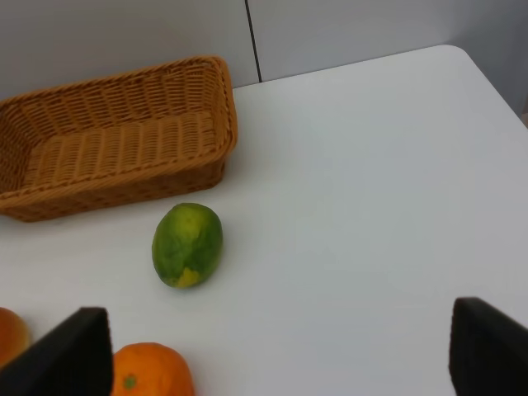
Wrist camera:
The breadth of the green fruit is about 64 millimeters.
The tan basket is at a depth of 521 millimeters.
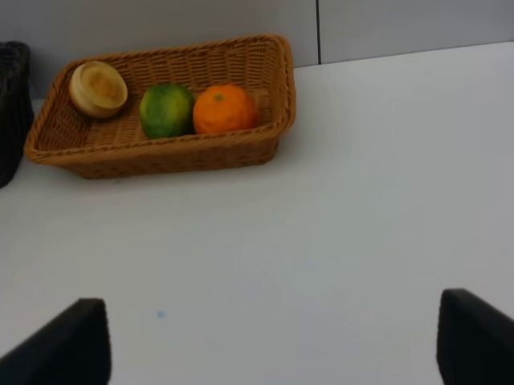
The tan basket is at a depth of 527 millimeters.
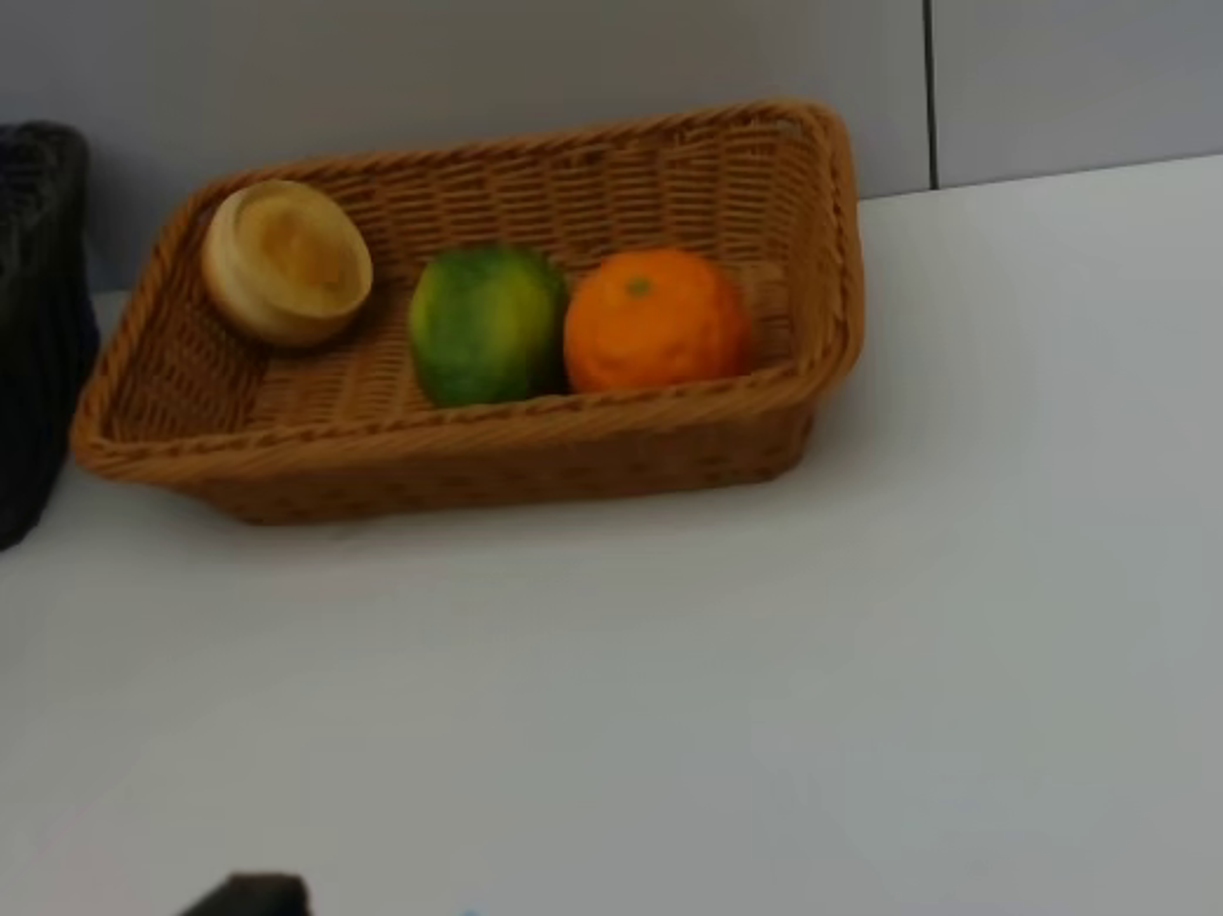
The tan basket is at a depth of 527 millimeters.
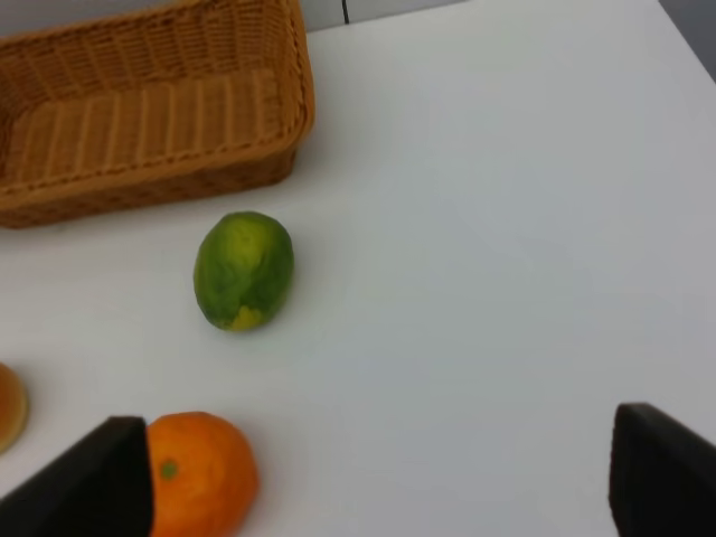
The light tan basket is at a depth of 582 millimeters.
